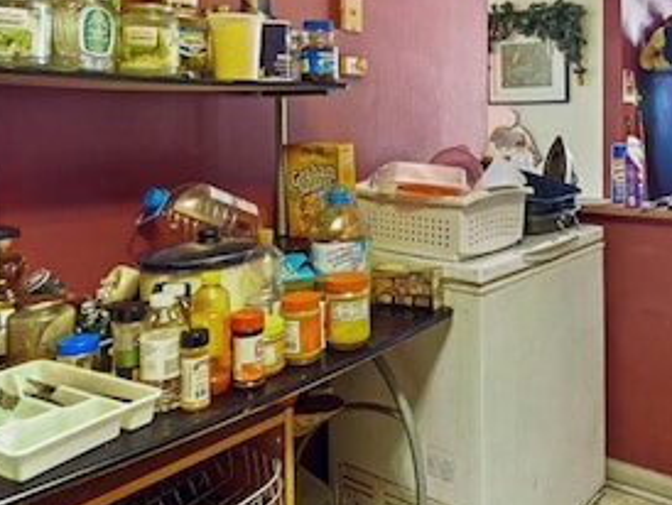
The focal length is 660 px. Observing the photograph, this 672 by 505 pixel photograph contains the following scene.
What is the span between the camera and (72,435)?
1.08m

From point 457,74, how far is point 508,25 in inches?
91.8

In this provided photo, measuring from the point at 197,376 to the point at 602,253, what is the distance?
137 centimetres

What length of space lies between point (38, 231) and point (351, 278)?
643mm

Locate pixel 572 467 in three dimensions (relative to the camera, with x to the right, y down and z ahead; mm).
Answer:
(727, 635, 2020)

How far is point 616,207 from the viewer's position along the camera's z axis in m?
2.08

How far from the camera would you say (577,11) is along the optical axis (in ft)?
13.2

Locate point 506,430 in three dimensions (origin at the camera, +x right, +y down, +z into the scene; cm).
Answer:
(45, 44, 173)

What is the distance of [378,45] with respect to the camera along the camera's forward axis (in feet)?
6.86

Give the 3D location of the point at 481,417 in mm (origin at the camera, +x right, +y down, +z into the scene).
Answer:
(370, 391, 1661)

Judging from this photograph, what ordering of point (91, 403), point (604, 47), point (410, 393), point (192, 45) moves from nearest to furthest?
point (91, 403) → point (192, 45) → point (410, 393) → point (604, 47)

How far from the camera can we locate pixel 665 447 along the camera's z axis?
2.09 metres

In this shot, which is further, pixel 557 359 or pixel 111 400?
pixel 557 359

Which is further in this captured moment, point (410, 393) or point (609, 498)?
point (609, 498)

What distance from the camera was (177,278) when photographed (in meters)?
1.36

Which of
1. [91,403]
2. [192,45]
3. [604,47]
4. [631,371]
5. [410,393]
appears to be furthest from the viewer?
[604,47]

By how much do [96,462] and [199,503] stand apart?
17.7 inches

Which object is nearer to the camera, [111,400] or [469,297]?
[111,400]

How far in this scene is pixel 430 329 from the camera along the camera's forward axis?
169 cm

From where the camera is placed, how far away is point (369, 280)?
160 cm

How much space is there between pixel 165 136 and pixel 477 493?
3.76 feet

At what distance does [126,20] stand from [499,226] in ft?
3.29

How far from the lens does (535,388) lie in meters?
1.82
